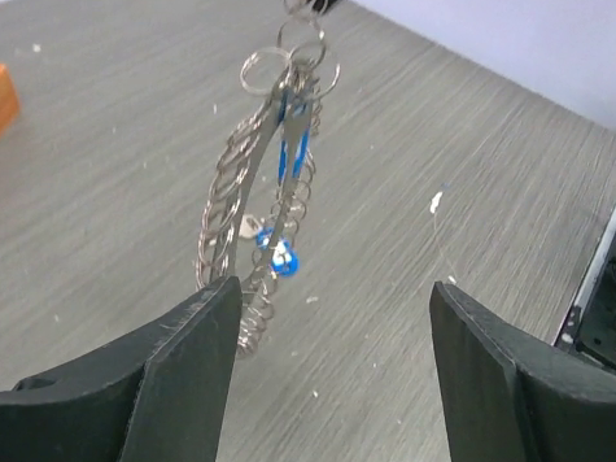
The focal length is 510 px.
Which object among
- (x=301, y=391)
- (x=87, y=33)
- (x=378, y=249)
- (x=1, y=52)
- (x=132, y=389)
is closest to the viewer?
(x=132, y=389)

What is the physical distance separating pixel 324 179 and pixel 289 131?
0.258 m

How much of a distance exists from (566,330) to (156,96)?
456 millimetres

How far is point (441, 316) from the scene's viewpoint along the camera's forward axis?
0.129m

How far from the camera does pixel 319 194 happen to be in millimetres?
480

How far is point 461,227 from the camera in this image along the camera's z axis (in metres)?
0.474

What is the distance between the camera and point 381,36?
691 millimetres

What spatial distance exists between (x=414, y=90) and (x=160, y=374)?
587 mm

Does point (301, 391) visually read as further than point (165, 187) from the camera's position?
No

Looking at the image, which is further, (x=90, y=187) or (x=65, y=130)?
(x=65, y=130)

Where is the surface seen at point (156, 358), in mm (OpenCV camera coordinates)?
(-26, 22, 88)

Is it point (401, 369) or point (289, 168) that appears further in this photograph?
point (401, 369)

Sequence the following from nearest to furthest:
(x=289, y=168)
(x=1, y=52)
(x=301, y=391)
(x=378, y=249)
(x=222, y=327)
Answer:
(x=222, y=327), (x=289, y=168), (x=301, y=391), (x=378, y=249), (x=1, y=52)

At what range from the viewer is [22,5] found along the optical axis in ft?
2.037

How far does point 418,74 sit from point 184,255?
39.3 centimetres

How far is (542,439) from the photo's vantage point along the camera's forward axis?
2.55 inches

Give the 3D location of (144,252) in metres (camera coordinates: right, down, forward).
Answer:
(-0.130, 0.017, 0.414)

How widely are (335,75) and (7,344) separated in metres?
0.435

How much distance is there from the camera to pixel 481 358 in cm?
9.3

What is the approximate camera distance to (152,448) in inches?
3.20

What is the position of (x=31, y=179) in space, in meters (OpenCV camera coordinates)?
(-0.236, -0.044, 0.449)

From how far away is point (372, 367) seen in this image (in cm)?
37.1

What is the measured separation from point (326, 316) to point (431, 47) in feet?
1.514
